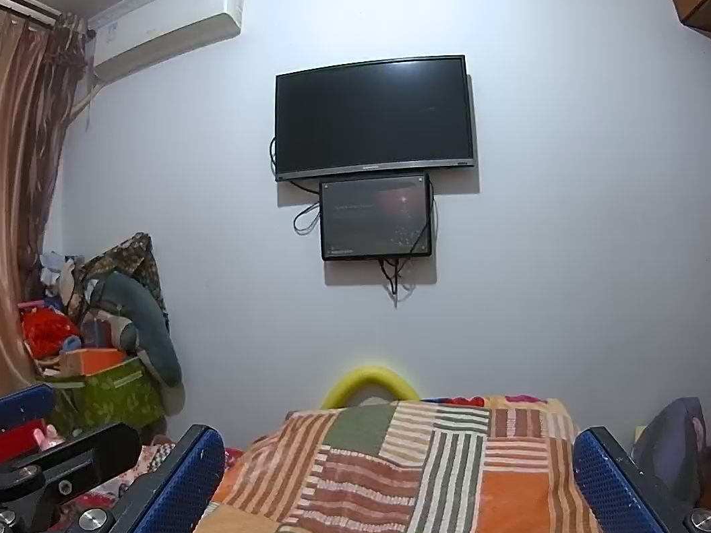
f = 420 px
Let's figure out how wide the smaller screen @ <375, 218> is.
Options: 0.07 meters | 0.39 meters | 0.13 meters | 0.22 meters
0.39 meters
How far is the air conditioner @ <169, 25> away from the smaller screen @ <375, 218>?
Options: 1.34 meters | 2.40 meters
1.34 meters
Please tell me the depth of the air conditioner @ <169, 25> as seen from the camera.
Options: 6.16 meters | 2.84 meters | 1.30 meters
1.30 meters
